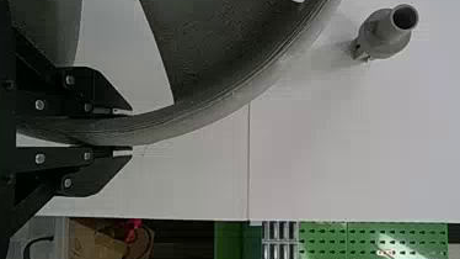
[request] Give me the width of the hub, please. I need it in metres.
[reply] Around 0.066 meters
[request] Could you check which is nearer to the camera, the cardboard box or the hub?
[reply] The hub
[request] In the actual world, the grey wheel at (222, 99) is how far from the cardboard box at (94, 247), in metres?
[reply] Around 0.815 meters
